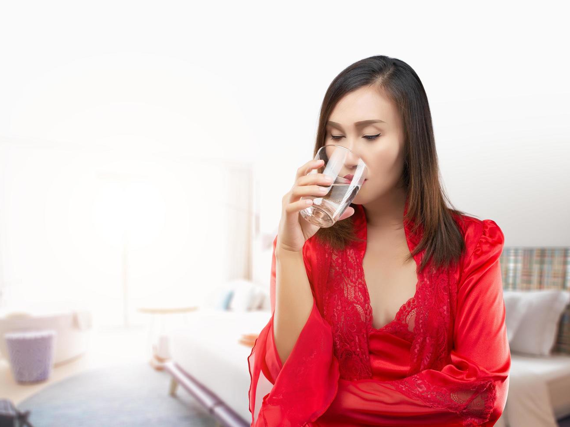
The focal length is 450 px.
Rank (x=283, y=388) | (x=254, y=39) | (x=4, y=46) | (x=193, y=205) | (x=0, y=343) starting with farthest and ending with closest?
(x=193, y=205)
(x=0, y=343)
(x=4, y=46)
(x=254, y=39)
(x=283, y=388)

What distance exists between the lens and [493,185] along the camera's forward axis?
138 centimetres

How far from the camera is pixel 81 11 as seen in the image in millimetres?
2232

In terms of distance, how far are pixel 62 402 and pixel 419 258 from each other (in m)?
3.20

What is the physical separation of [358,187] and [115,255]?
5670 mm

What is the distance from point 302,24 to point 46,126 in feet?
12.8

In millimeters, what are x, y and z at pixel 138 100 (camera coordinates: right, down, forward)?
(-1213, -936, 3782)

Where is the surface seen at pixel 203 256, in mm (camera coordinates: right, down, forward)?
(-1145, 614, 6446)

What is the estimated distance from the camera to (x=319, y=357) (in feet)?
2.77

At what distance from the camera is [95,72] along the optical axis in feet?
10.4

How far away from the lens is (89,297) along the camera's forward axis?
18.9 ft

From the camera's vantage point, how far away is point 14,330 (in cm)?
392

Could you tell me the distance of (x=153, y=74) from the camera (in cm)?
309

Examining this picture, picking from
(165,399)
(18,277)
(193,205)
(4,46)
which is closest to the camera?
(4,46)

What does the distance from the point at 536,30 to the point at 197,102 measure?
2843 mm

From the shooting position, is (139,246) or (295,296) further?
(139,246)

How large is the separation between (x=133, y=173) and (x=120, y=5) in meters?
4.14

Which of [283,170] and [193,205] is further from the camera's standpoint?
[193,205]

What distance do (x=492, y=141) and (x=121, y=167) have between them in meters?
5.39

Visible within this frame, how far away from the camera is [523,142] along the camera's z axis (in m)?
1.30

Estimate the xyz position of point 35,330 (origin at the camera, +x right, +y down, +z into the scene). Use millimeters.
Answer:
(-2122, 999, 3928)

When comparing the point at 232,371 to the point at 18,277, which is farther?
the point at 18,277

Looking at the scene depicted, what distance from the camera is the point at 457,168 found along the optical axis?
1.42 m
